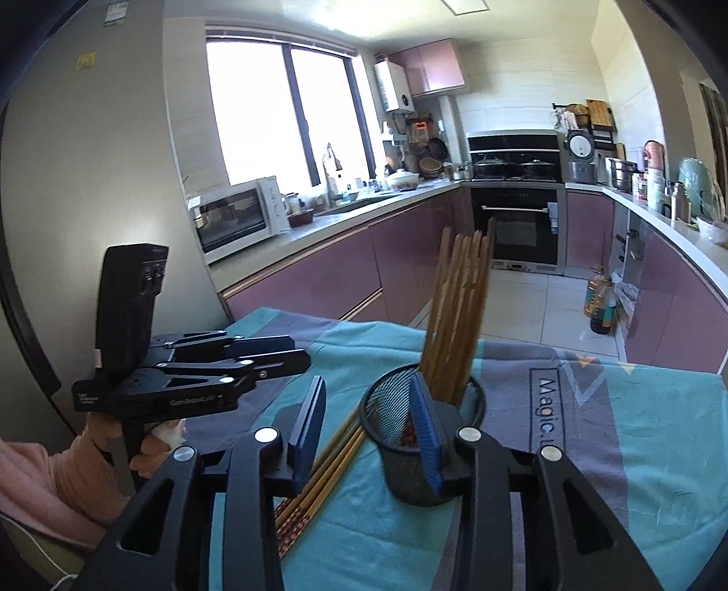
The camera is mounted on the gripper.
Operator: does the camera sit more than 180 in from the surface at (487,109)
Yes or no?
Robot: no
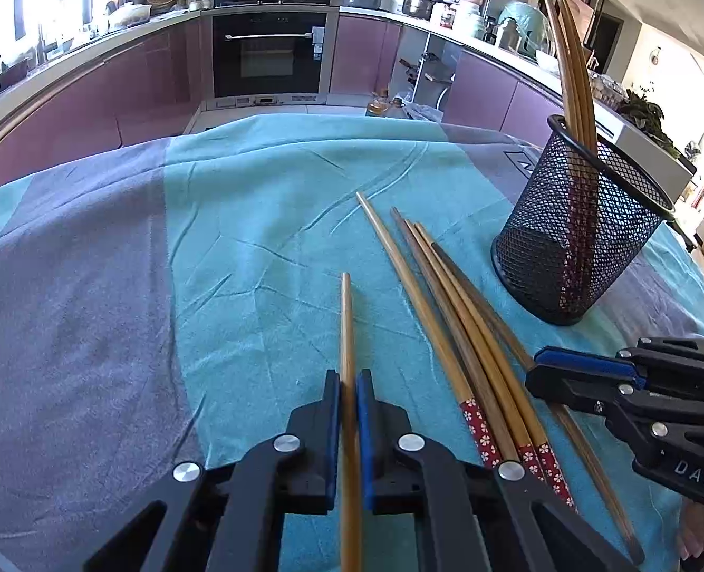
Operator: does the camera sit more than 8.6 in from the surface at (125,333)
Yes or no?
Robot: no
